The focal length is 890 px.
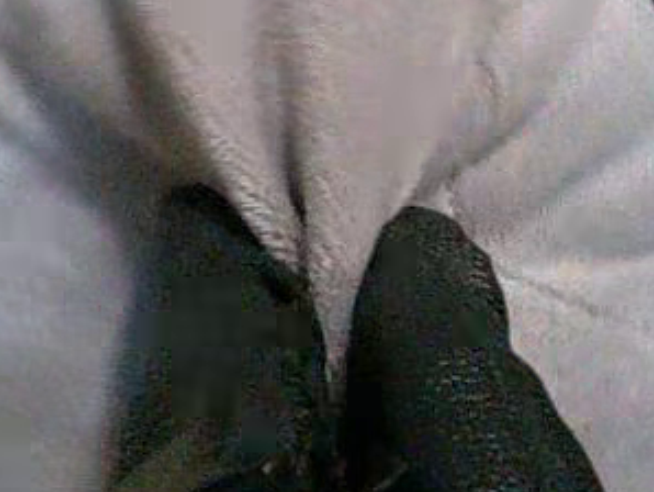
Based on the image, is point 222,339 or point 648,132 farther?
point 648,132

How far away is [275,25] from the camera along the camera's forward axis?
0.259ft

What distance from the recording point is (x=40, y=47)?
9.1cm

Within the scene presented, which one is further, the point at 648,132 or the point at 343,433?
the point at 648,132

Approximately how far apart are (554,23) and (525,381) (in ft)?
0.177

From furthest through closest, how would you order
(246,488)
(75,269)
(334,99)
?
(75,269) > (334,99) > (246,488)

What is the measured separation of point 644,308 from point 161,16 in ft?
0.228

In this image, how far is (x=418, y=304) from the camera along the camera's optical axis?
76mm

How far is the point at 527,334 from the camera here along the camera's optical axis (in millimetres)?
112

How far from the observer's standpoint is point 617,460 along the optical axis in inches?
4.22

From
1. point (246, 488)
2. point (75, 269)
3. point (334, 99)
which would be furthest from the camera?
point (75, 269)

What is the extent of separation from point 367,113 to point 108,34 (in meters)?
0.027

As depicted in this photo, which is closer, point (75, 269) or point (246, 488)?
point (246, 488)

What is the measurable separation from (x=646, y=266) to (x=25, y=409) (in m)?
0.077

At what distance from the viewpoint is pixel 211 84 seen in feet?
0.258

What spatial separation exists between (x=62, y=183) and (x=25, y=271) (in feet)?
0.041

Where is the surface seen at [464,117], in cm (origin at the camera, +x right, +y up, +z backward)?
(1.5, 1.4, -9.8)

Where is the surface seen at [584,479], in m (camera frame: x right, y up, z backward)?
(0.018, -0.016, -0.066)

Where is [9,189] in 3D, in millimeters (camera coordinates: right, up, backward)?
(-38, 7, -102)

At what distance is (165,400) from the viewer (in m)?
0.067

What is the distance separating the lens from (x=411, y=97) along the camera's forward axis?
0.087 meters

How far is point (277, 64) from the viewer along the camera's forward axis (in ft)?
0.260
